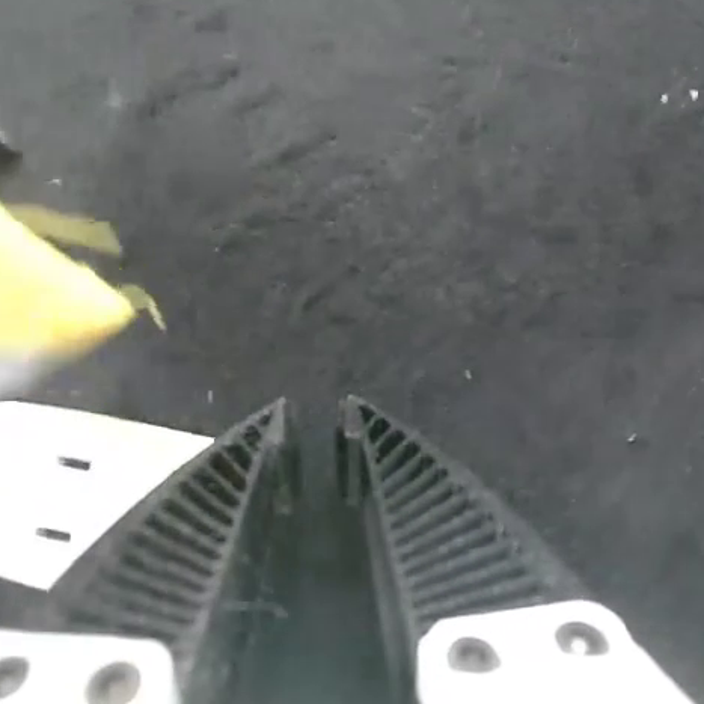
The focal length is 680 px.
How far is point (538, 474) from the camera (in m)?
0.139
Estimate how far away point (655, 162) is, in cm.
15.3
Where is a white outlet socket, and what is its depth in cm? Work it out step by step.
Pixel: (45, 495)
Endpoints: (16, 581), (52, 407)
Size in pixels = √((52 - 16)² + (581 - 407)²) = 178 px
True size ≈ 3.3 cm
Depth = focal length × true size / size in pixels = 680 × 3.3 / 178 = 12.6 cm
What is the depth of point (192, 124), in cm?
15.2
